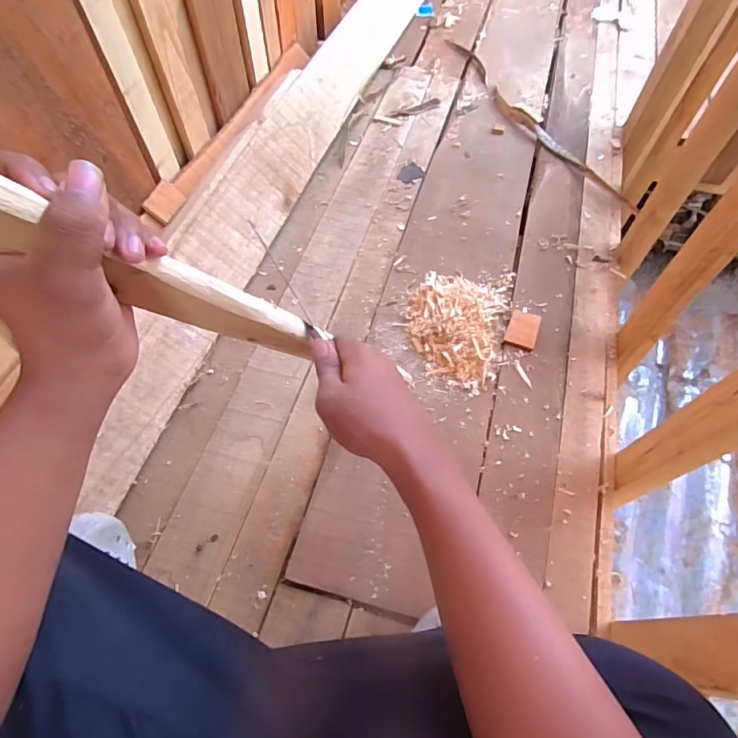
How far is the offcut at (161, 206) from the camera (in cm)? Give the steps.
Endpoints: (174, 184), (148, 216)
Actual size ≈ 6.0 cm
Apparent size = √((174 − 148)² + (216 − 184)²) = 41 px
Focal length ≈ 460 px
Distance from the camera = focal length × actual size / apparent size = 460 × 6.0 / 41 = 67.3 cm
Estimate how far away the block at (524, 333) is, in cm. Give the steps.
Endpoints: (528, 312), (518, 348)
Actual size ≈ 5.6 cm
Apparent size = √((528 − 518)² + (348 − 312)²) = 37 px
Distance from the camera = focal length × actual size / apparent size = 460 × 5.6 / 37 = 69.6 cm
